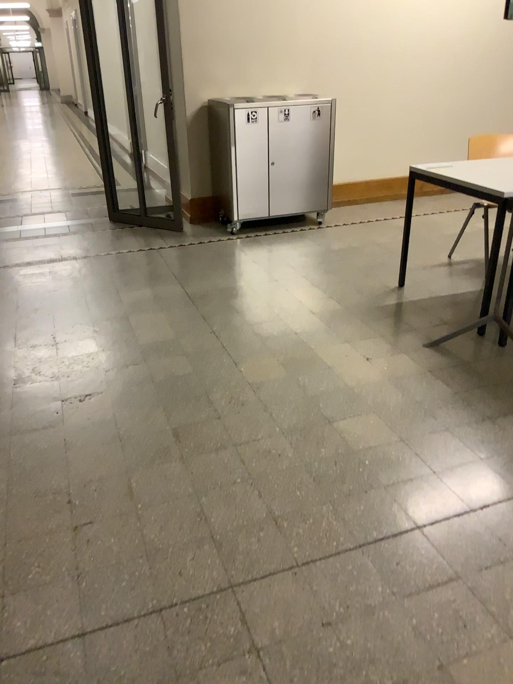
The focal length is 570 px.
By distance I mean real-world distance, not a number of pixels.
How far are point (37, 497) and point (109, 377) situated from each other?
80 centimetres

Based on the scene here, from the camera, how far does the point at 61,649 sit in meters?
1.43

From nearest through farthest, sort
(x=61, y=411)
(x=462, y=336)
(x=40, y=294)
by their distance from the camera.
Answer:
(x=61, y=411)
(x=462, y=336)
(x=40, y=294)

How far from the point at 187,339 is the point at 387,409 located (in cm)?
113

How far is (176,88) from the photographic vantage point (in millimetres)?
4695

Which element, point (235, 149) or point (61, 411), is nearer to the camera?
point (61, 411)

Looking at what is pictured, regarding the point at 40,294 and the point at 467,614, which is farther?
the point at 40,294

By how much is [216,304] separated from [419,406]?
4.69 feet

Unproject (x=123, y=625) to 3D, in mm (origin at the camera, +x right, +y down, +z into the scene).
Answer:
(-343, 753, 1480)

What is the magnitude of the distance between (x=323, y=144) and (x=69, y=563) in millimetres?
3922

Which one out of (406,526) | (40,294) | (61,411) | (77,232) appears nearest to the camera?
(406,526)

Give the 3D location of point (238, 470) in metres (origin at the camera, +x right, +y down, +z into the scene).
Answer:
(-0.06, 0.48, 2.03)

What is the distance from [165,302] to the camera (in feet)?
11.3

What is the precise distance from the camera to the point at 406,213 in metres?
3.43

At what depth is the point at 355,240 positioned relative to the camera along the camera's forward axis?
4504 mm

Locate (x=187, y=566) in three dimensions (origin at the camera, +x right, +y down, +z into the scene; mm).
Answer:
(-197, 668, 1647)

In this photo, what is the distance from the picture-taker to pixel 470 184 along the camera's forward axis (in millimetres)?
2865

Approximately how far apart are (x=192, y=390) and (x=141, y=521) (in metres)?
0.79

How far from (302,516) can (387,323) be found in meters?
1.53

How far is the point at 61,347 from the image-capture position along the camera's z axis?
2.93 meters

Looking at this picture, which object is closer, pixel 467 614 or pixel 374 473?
pixel 467 614

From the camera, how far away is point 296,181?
4.75 m

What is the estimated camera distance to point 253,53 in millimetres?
4875
